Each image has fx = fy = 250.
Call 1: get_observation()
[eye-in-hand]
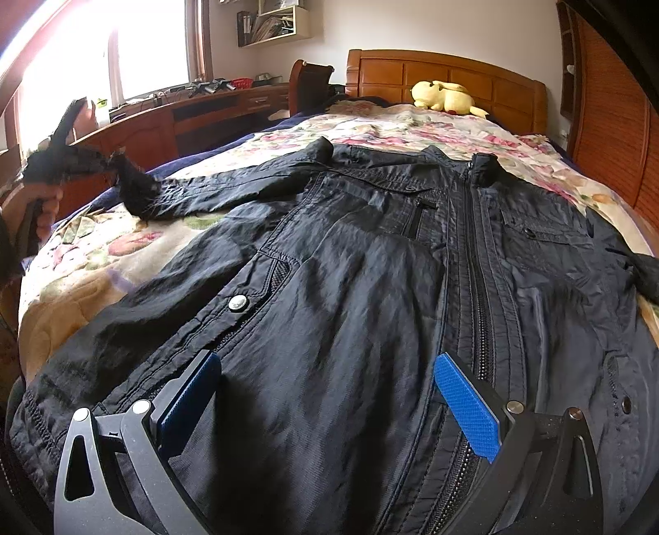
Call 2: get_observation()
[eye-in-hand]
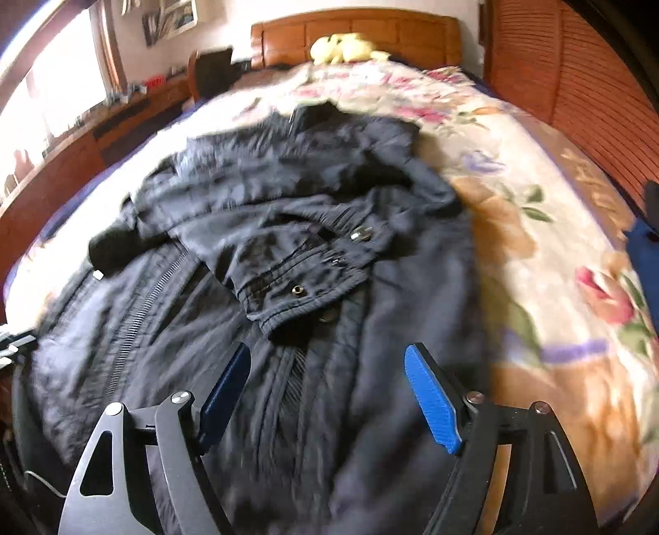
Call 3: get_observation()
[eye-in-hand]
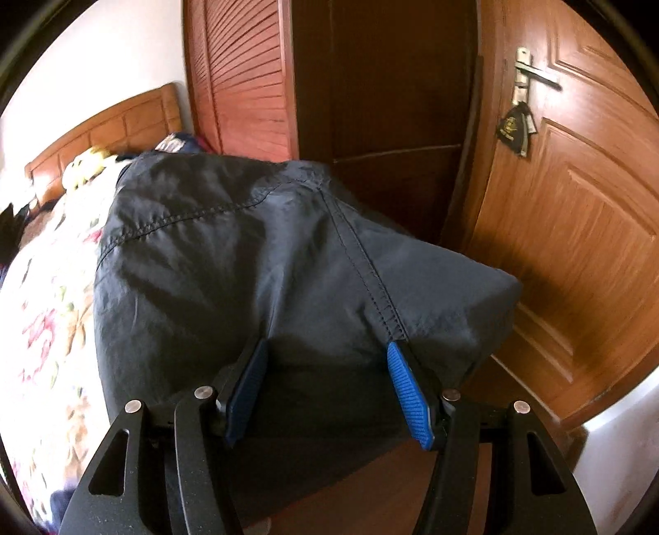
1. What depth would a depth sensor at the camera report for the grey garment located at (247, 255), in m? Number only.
0.151
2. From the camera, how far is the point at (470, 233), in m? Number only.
0.683
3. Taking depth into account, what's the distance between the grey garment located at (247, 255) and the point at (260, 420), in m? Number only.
0.097
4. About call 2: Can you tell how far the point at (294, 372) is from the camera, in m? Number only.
0.131
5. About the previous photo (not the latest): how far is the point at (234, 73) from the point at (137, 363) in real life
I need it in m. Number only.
1.770
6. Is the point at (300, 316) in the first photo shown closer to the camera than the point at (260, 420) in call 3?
nope
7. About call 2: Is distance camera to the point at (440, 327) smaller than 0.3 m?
yep
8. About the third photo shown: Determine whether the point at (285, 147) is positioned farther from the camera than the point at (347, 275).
yep
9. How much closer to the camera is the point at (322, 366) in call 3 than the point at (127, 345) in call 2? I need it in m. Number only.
0.029
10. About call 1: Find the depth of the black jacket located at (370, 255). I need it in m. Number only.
0.188
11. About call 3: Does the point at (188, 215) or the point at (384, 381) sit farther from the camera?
point at (188, 215)
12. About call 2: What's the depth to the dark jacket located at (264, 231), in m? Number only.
0.205
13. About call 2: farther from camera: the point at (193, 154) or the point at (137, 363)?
point at (193, 154)
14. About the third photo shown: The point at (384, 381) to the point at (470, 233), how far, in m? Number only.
0.729
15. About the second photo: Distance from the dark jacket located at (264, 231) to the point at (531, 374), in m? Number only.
0.232
